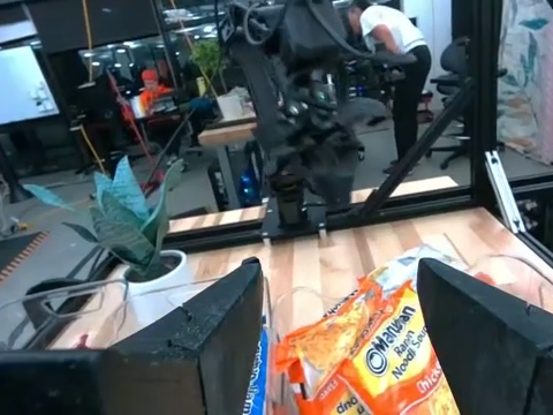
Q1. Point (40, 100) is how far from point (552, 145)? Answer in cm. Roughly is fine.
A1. 540cm

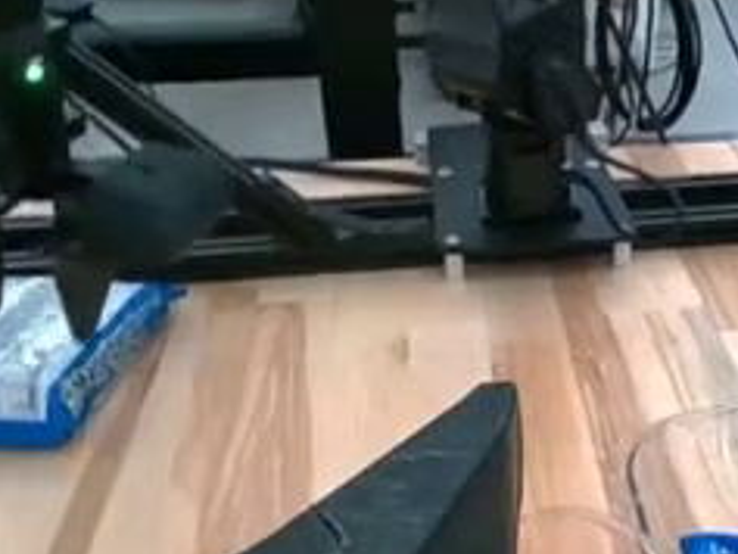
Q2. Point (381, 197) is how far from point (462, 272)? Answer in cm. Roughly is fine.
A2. 10cm

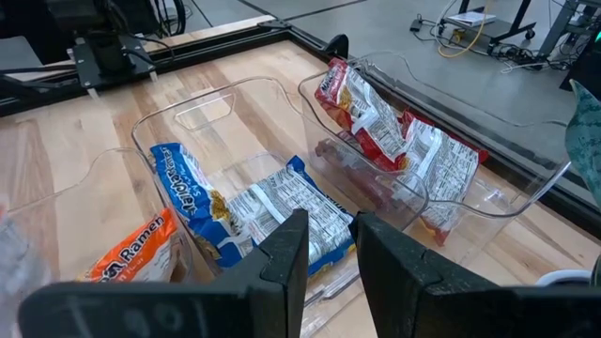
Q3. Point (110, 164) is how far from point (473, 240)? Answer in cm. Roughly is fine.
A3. 47cm

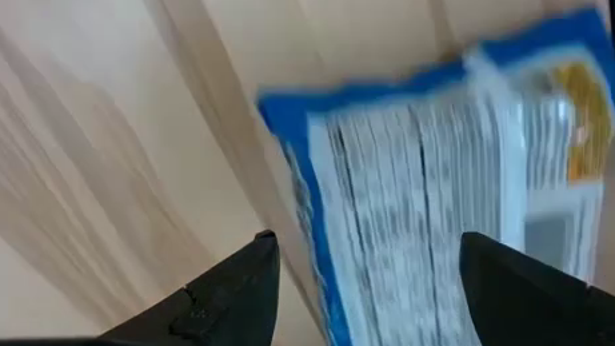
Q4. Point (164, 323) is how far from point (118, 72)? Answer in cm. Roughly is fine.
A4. 10cm

